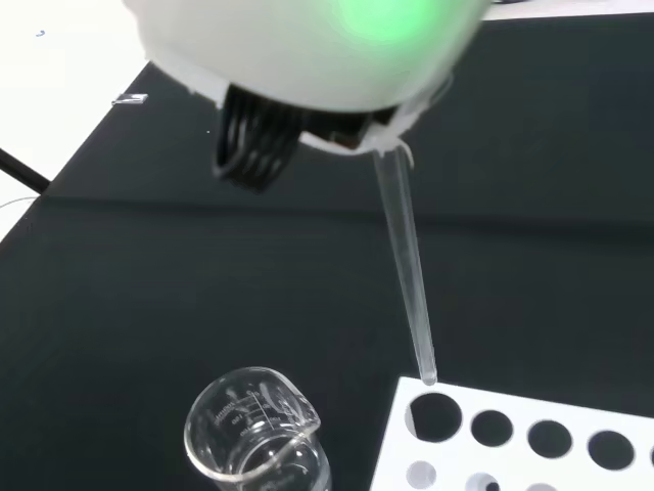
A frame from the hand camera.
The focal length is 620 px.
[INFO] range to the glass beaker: 411 millimeters
